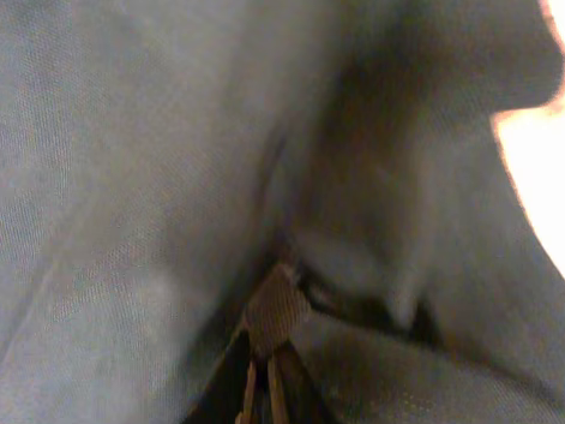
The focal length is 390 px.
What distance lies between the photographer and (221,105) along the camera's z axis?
0.334ft

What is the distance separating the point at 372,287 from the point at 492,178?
0.136 feet

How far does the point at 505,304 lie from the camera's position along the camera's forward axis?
4.27 inches

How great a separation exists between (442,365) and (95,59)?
0.131 m

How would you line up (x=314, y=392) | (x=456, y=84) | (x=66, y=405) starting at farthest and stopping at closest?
(x=66, y=405) → (x=456, y=84) → (x=314, y=392)

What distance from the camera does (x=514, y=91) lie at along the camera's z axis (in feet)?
0.307

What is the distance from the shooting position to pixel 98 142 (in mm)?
111

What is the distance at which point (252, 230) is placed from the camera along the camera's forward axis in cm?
11.2

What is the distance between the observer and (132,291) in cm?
12.5

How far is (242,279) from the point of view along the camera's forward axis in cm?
11.7

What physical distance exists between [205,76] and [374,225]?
5.9 centimetres

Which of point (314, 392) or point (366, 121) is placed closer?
point (314, 392)

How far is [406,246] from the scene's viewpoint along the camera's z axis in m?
0.104

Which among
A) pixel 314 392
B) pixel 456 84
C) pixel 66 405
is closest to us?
pixel 314 392

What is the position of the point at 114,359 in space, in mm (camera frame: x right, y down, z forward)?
(-60, 53, 136)

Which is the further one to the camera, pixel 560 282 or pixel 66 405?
pixel 66 405

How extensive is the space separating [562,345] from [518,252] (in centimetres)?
2.9

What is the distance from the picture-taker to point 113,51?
103mm

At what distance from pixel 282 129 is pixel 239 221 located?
0.029m

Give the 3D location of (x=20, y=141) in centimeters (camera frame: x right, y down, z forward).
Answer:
(-8.0, -2.2, 11.4)

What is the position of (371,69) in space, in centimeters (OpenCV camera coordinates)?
(2.2, -3.5, 9.6)

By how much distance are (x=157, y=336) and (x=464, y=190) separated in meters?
0.105

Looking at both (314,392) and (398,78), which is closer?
(314,392)
